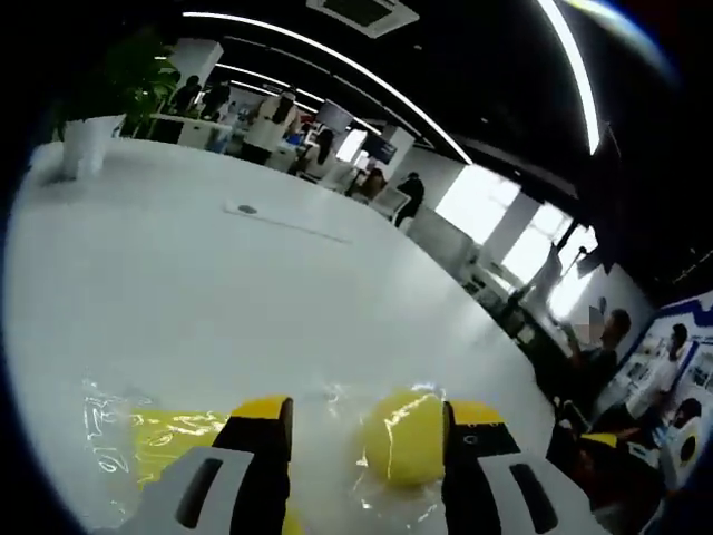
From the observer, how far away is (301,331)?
22.7 centimetres

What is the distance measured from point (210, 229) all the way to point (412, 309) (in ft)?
1.164

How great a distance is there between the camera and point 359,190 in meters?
3.166

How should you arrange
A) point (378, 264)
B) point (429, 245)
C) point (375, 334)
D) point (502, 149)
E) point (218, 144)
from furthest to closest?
point (502, 149)
point (218, 144)
point (429, 245)
point (378, 264)
point (375, 334)

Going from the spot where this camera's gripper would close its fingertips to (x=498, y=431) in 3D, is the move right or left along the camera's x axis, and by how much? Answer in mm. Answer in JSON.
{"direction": "right", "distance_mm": 52}

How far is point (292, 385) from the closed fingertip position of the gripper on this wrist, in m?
0.078

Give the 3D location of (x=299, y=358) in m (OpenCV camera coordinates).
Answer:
(-0.062, 0.059, 0.198)

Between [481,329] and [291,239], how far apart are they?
0.479m

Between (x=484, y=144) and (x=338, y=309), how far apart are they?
188.58 inches

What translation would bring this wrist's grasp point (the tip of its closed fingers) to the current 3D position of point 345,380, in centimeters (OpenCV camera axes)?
(-1.8, 3.1, 8.1)

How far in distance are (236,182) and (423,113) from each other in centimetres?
432.8

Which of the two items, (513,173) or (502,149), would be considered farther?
(513,173)

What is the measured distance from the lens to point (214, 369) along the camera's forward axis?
0.140 m

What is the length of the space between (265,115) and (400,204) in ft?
6.537

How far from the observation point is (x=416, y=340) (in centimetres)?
33.0

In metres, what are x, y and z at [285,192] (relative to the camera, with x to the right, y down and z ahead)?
(-0.241, -0.291, 0.614)

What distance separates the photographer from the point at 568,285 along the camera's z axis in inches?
117.36

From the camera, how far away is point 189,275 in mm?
191

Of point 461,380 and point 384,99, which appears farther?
point 384,99

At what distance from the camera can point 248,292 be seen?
0.227 m

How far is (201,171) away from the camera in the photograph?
429 millimetres

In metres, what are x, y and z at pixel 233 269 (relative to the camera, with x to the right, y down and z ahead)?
(-0.157, -0.027, 0.241)

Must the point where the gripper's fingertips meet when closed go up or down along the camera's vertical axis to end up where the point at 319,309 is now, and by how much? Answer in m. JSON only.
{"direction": "up", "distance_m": 0.030}

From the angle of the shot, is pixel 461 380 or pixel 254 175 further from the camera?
pixel 254 175

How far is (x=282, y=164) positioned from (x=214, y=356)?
3052mm

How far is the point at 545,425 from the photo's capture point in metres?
0.309

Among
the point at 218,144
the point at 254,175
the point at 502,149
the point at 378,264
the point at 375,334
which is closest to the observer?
the point at 375,334
